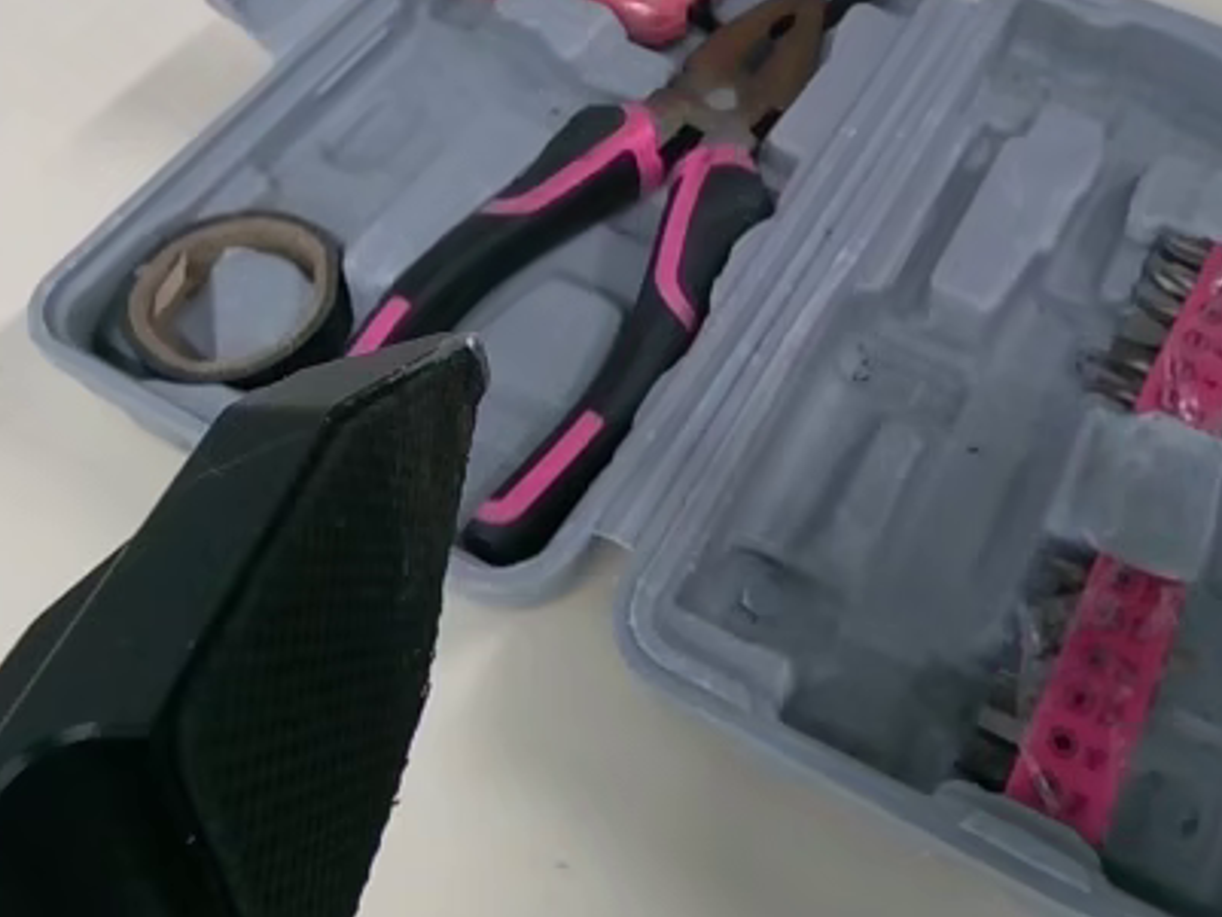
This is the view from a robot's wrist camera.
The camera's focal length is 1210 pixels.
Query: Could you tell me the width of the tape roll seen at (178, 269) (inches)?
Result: My estimate is 1.7 in.
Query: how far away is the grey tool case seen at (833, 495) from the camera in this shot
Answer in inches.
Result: Maybe 9.0 in.
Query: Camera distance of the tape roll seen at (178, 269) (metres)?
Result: Approximately 0.243 m.
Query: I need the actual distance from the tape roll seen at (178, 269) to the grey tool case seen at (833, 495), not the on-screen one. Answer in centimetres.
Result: Just about 14.0 cm.
